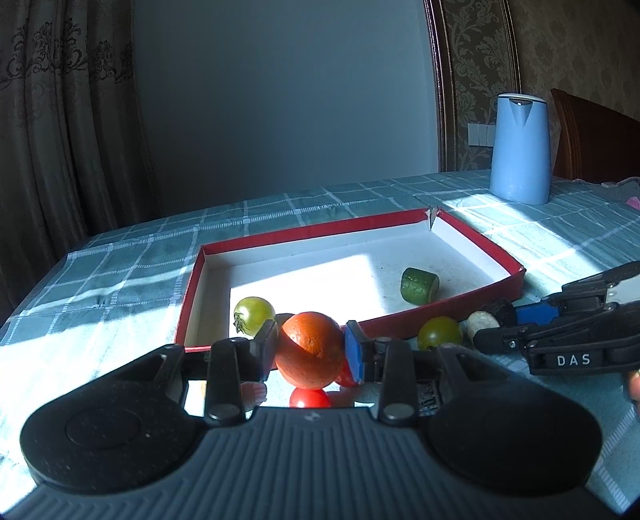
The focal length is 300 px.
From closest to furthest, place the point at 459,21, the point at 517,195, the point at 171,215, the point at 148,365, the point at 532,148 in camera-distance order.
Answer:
the point at 148,365, the point at 532,148, the point at 517,195, the point at 459,21, the point at 171,215

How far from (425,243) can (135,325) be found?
0.36 meters

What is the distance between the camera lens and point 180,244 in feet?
1.48

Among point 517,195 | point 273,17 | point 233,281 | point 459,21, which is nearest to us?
point 233,281

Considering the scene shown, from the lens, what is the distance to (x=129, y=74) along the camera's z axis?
3.080 ft

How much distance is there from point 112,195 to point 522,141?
1.30 metres

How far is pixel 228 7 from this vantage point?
86.7 cm

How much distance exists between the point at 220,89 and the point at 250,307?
43.36 inches

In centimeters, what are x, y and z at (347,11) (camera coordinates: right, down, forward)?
(13.7, -93.7, 87.0)

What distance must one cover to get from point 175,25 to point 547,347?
1.46 meters

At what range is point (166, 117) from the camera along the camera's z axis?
1.06 meters

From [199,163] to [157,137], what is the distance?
0.782 feet

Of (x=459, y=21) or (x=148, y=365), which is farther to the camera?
(x=459, y=21)

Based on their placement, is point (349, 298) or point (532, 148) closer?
point (349, 298)

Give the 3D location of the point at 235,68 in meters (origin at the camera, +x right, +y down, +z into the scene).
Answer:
(-0.304, -0.730, 0.986)

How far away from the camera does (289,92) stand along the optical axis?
102.9cm

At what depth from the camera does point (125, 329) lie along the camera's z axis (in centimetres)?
25.8

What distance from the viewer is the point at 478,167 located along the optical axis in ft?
3.33

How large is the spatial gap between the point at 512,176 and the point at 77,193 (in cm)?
120.4

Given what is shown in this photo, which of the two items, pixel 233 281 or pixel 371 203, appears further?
pixel 371 203

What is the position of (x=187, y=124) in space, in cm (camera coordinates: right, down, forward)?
(-52.0, -53.7, 108.1)

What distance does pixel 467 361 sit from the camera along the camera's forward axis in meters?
0.08

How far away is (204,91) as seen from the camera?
1.02m
